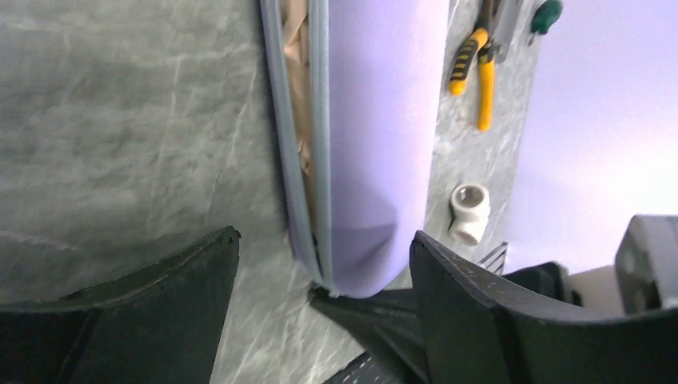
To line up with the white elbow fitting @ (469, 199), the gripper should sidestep right.
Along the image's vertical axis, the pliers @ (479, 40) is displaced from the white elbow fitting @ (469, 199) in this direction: up.
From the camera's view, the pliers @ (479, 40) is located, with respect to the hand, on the right.
